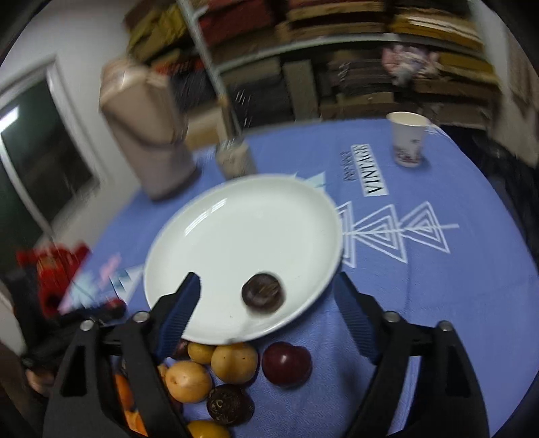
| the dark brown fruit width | 37 mm. |
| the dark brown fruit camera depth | 177 mm. |
